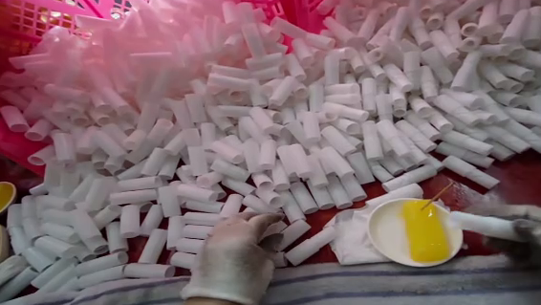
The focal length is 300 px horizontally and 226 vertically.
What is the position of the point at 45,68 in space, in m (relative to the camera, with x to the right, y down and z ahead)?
(-0.321, -0.160, 0.480)

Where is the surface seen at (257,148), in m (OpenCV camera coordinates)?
(-0.016, -0.006, 0.425)

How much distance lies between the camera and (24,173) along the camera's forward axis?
1.997 ft

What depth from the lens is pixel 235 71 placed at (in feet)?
1.500

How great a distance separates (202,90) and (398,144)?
0.310 meters

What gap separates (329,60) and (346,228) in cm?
32.5

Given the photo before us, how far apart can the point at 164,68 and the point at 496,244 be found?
0.506 meters

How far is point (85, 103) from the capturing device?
486 mm

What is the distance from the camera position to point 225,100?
484 mm

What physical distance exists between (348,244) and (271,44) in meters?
0.381

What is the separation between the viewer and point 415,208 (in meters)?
0.324

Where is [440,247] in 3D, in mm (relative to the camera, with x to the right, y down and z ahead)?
(178, 133, 290)

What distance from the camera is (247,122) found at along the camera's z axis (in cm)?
44.6

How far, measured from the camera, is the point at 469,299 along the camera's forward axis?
0.861 ft

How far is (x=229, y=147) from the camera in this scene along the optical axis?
1.448 feet

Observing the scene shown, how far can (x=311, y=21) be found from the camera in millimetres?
498

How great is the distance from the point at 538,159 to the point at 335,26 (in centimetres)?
39.2
